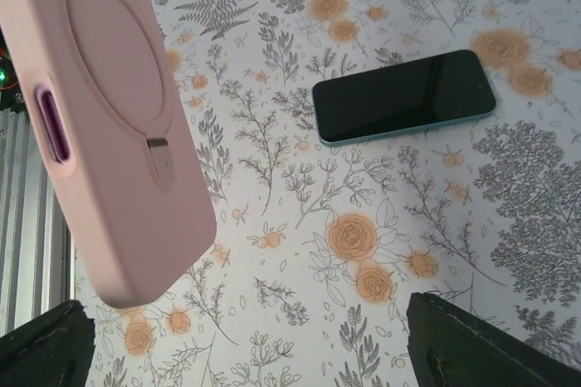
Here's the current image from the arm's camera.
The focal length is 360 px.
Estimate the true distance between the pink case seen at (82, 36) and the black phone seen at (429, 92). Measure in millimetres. 303 mm
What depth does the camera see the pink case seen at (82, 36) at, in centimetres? 9.3 cm
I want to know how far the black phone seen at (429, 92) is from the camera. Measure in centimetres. 31.1 cm
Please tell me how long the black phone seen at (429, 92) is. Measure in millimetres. 146 mm
